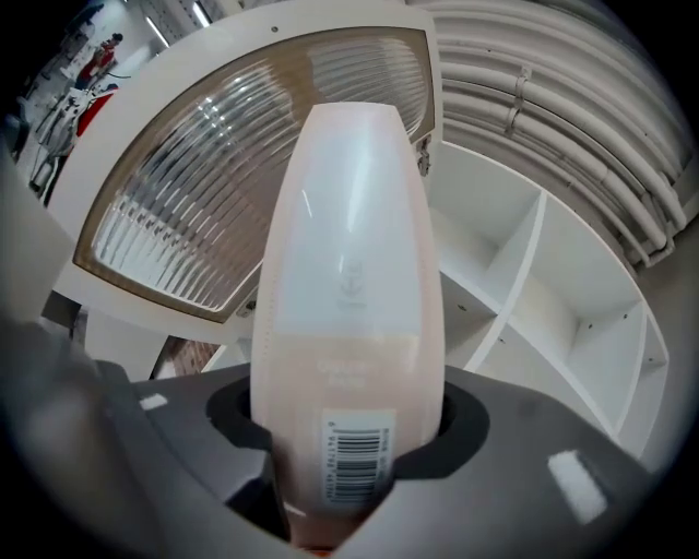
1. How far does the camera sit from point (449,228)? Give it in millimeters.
458 mm.
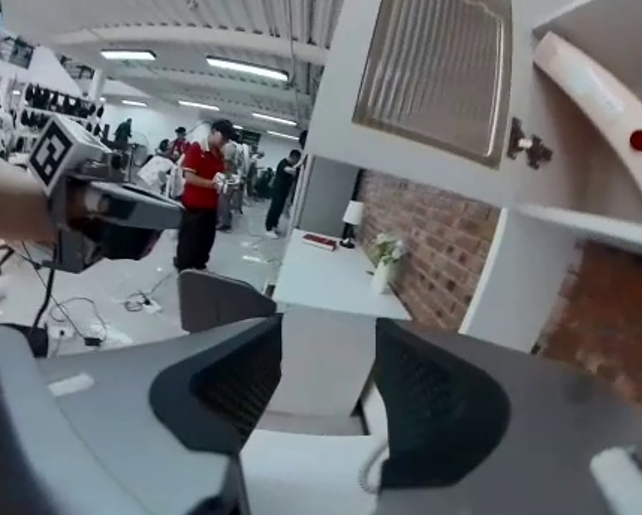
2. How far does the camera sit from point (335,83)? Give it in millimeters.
203 mm.
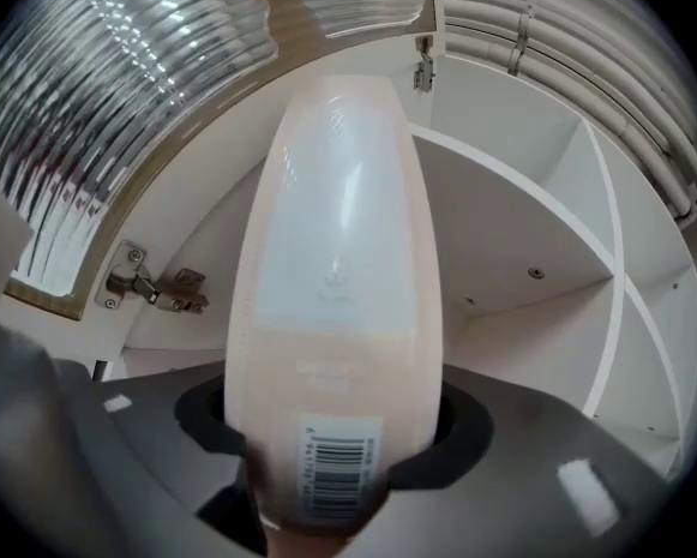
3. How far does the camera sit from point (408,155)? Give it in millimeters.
73 mm.
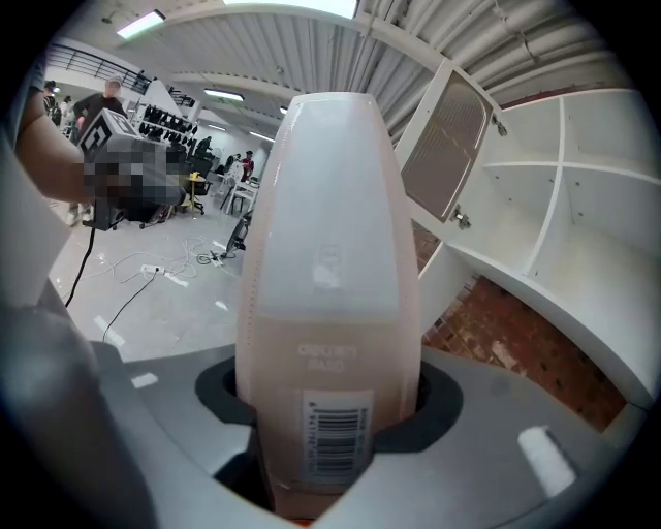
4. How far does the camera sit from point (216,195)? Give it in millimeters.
3539 mm.
